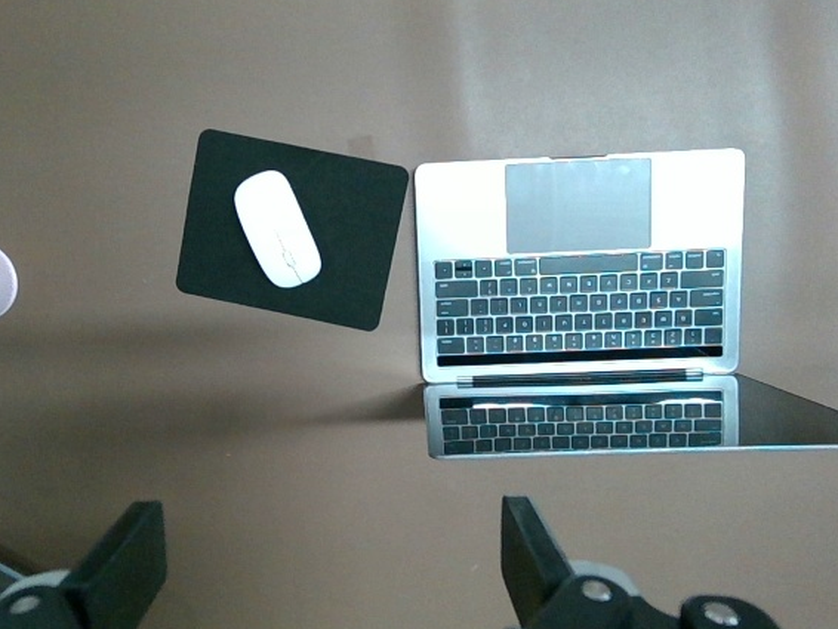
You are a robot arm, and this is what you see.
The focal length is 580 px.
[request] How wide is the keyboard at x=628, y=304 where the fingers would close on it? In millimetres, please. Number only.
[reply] 94
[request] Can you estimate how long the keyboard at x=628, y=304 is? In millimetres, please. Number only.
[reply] 271
